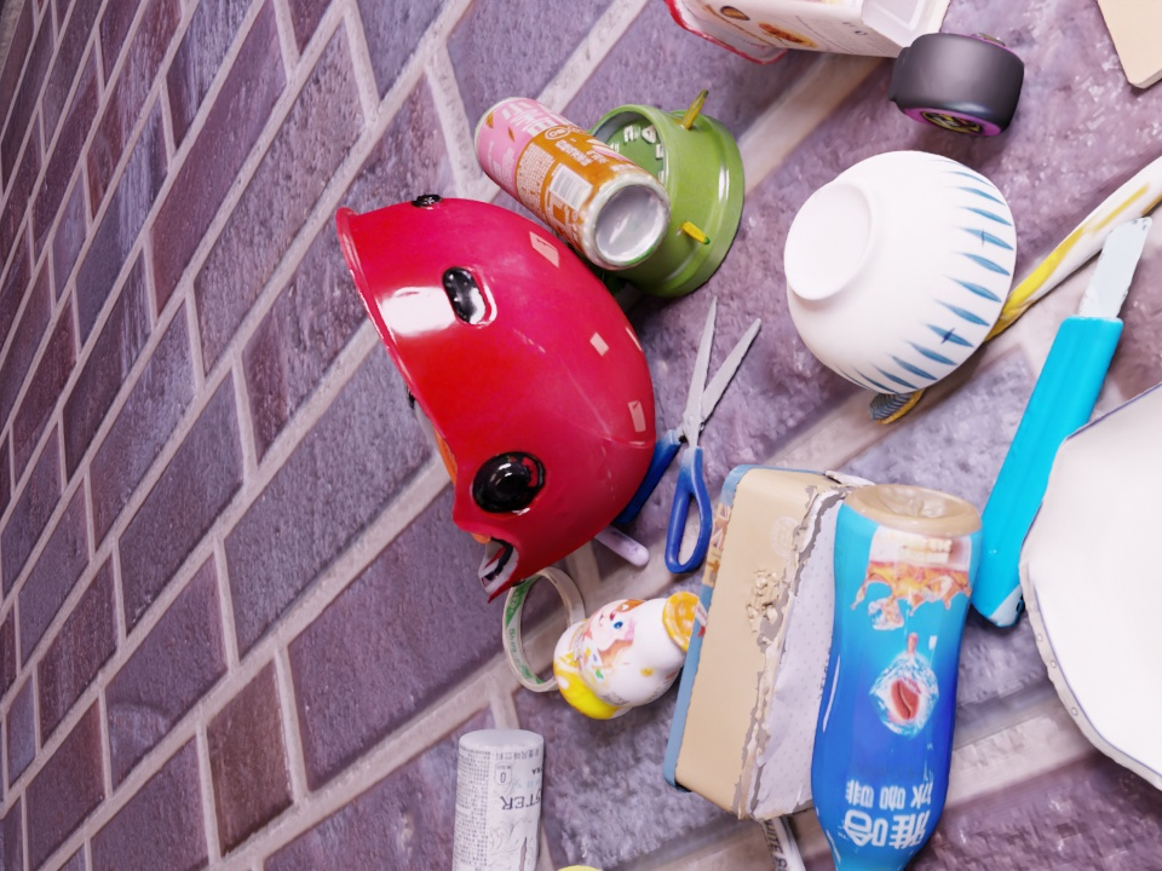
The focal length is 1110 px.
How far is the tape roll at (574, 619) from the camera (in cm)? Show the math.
Edge pixels: (565, 572), (521, 685)
True span ≈ 8.5 cm
Apparent span = √((565 − 521)² + (685 − 572)²) = 121 px
Distance from the camera = focal length × true span / apparent span = 1110 × 8.5 / 121 = 78.0 cm
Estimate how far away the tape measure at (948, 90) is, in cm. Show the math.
Edge pixels: (893, 66), (1019, 97)
True span ≈ 6.0 cm
Apparent span = √((1019 − 893)² + (97 − 66)²) = 130 px
Distance from the camera = focal length × true span / apparent span = 1110 × 6.0 / 130 = 51.2 cm
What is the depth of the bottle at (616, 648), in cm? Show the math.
Edge pixels: (553, 668), (698, 602)
True span ≈ 9.5 cm
Apparent span = √((698 − 553)² + (668 − 602)²) = 159 px
Distance from the camera = focal length × true span / apparent span = 1110 × 9.5 / 159 = 66.3 cm
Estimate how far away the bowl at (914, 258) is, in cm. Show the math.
Edge pixels: (899, 150), (899, 394)
True span ≈ 11.6 cm
Apparent span = 394 − 150 = 244 px
Distance from the camera = focal length × true span / apparent span = 1110 × 11.6 / 244 = 52.8 cm
